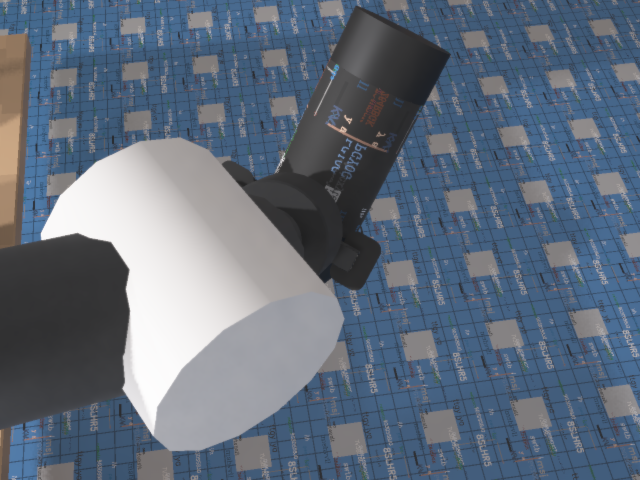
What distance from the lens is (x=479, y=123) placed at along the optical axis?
2.126 meters

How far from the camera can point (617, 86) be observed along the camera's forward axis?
2.213 metres

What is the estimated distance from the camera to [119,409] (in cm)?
165.8

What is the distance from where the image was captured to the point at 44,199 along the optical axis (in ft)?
6.433

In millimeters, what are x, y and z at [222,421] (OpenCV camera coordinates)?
(-48, 89, 437)

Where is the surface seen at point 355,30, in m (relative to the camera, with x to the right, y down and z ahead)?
(0.024, -0.144, 0.611)

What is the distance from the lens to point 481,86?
86.78 inches

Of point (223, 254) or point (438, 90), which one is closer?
point (223, 254)

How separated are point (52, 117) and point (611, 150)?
132.1 cm

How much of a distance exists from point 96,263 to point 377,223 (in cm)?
155.1

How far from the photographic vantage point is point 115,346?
1.307ft

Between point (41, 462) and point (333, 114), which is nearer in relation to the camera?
point (333, 114)

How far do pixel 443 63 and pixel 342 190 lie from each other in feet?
0.372

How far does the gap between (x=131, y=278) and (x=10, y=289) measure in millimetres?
52

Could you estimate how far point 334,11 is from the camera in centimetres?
237.0

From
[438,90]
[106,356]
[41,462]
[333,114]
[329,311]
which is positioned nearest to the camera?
[106,356]

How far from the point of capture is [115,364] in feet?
1.319

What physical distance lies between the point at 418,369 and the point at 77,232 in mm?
1356

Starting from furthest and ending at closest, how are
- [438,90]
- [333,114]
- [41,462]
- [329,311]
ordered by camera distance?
[438,90] → [41,462] → [333,114] → [329,311]

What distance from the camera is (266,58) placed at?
2.252 metres

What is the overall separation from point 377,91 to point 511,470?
3.803 feet

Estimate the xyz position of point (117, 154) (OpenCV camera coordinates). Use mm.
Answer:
(-99, -42, 435)

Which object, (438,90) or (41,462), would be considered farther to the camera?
(438,90)
